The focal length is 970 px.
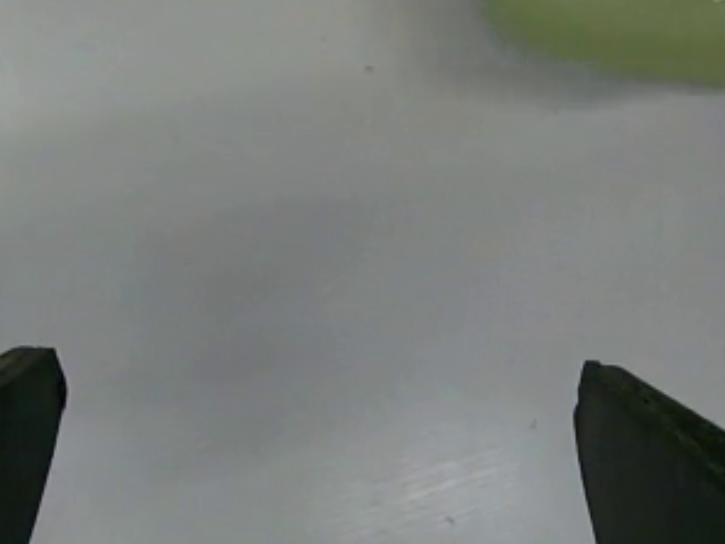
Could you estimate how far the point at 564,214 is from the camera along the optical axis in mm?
446

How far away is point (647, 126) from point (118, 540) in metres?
0.303

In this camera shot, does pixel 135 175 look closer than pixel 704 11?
No

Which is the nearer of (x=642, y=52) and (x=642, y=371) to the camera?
(x=642, y=52)

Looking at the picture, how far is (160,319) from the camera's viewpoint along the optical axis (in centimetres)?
37.8

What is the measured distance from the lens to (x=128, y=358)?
0.374 metres

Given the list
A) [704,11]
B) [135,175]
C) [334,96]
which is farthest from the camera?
[334,96]

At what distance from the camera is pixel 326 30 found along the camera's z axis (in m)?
0.396

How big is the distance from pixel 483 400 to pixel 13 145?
0.228 m

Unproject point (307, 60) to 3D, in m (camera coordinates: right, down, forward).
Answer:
(-0.023, -0.087, 0.394)

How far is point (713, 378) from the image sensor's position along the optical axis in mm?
487

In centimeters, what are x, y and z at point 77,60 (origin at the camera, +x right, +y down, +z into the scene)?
(-10.7, -8.0, 35.9)

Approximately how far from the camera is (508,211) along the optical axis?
0.435 meters

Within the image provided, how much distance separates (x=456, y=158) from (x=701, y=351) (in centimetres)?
16.8

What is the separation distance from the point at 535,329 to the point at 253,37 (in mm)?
182

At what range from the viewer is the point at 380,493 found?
0.420 m

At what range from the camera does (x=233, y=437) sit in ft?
1.289

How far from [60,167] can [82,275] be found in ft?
0.136

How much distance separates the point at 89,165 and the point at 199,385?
9.7cm

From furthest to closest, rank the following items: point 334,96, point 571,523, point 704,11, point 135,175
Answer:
point 571,523
point 334,96
point 135,175
point 704,11

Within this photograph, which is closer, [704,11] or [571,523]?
[704,11]

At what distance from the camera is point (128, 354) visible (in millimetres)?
374

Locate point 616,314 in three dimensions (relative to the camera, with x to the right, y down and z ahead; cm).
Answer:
(12.1, 2.0, 46.1)
